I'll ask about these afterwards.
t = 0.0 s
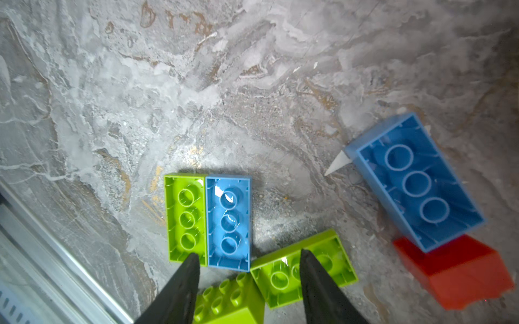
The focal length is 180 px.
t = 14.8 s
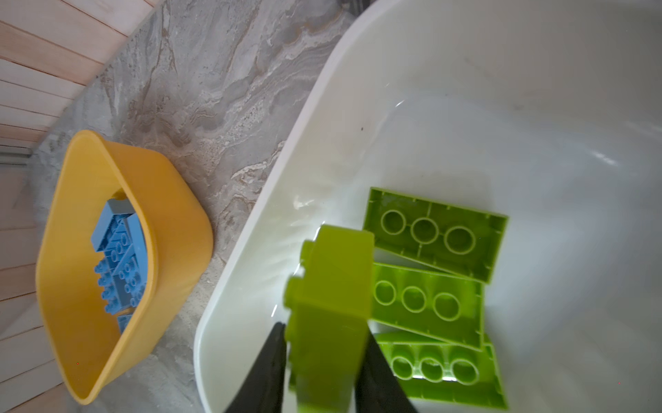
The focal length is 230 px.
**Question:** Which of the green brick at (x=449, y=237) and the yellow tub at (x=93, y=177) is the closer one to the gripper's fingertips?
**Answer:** green brick

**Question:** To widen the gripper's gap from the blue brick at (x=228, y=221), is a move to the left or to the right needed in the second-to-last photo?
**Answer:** right

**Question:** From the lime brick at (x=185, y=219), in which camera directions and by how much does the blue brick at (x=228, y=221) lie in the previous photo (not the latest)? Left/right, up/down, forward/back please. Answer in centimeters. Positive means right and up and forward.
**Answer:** (+3.3, +0.0, -0.5)

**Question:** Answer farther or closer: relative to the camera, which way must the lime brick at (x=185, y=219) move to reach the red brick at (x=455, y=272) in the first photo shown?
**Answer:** closer

